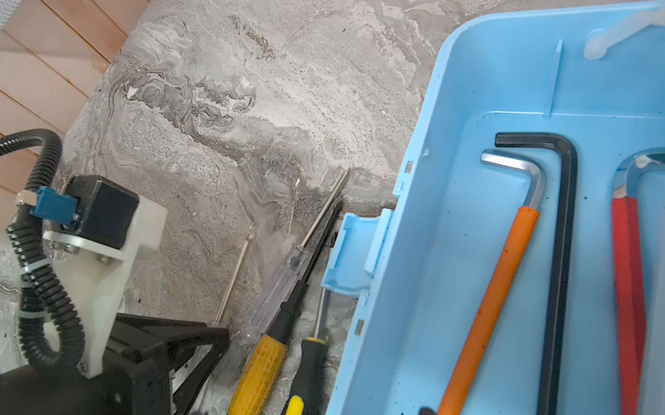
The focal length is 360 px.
Of pixel column 75, row 387 and pixel column 91, row 7, the camera is closer to pixel column 75, row 387.
Of pixel column 454, row 159 and pixel column 411, row 369, the camera is closer to pixel column 411, row 369.
Of pixel column 32, row 402 and pixel column 188, row 51, the camera is closer to pixel column 32, row 402.
Pixel column 491, row 319 appears at a camera distance of 8.1 inches.
The vector from pixel column 454, row 159 to pixel column 188, row 51 has a length of 14.7 inches.
